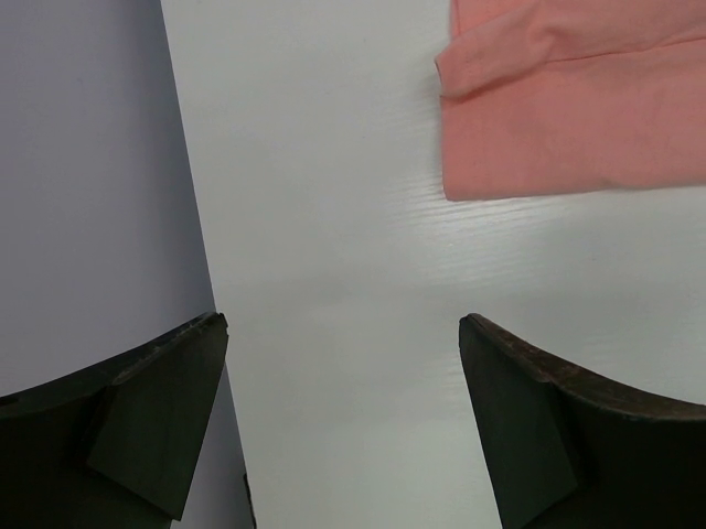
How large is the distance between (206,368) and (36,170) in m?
0.24

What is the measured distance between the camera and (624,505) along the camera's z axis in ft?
0.20

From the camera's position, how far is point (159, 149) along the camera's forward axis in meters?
0.37

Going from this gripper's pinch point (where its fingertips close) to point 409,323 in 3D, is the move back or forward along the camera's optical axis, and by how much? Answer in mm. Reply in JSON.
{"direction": "forward", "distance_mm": 147}

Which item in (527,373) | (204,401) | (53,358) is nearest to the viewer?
(527,373)

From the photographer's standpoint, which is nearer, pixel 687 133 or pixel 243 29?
pixel 687 133

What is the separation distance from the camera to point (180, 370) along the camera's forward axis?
114mm

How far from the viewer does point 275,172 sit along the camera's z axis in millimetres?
328

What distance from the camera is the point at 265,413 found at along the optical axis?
1.164ft

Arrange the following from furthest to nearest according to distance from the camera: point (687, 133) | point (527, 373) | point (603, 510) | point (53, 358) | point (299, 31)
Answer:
point (299, 31) → point (53, 358) → point (687, 133) → point (527, 373) → point (603, 510)

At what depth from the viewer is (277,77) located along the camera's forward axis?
1.048 feet

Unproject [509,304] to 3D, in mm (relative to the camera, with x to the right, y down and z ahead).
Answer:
(95, 21, 268)

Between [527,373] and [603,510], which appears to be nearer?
[603,510]

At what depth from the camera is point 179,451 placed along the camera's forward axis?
114 millimetres

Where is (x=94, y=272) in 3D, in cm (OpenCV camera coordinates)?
(-18.7, 0.1, 30.6)

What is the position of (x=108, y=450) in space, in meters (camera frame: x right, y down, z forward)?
(-0.047, 0.034, 0.082)

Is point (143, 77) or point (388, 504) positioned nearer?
point (388, 504)

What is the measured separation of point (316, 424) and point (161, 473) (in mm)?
243

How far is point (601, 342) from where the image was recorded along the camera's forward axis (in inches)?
9.82

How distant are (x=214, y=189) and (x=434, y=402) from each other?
238mm

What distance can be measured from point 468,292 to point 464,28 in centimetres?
16.4

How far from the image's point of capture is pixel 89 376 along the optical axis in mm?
89

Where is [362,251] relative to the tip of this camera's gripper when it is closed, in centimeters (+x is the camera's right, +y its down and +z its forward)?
(1.0, -3.0, 15.6)

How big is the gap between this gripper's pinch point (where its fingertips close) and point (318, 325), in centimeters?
18.0

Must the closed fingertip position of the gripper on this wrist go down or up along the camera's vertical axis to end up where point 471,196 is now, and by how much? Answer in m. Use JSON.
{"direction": "up", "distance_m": 0.063}

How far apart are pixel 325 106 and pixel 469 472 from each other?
27.2cm
